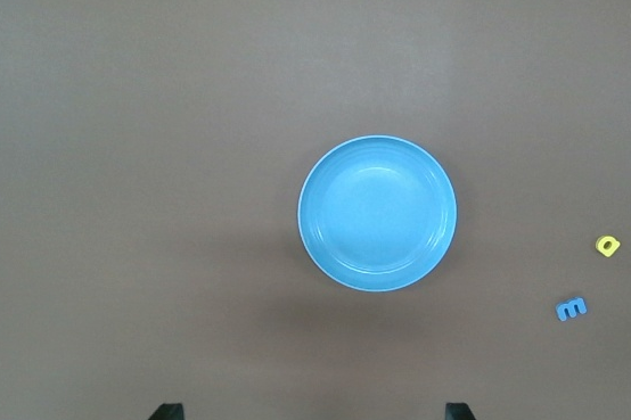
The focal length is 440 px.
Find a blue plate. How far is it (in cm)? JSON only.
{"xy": [377, 210], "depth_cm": 56.8}
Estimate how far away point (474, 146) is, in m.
0.554
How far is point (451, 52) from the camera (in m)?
0.530
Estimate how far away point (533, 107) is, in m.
0.541
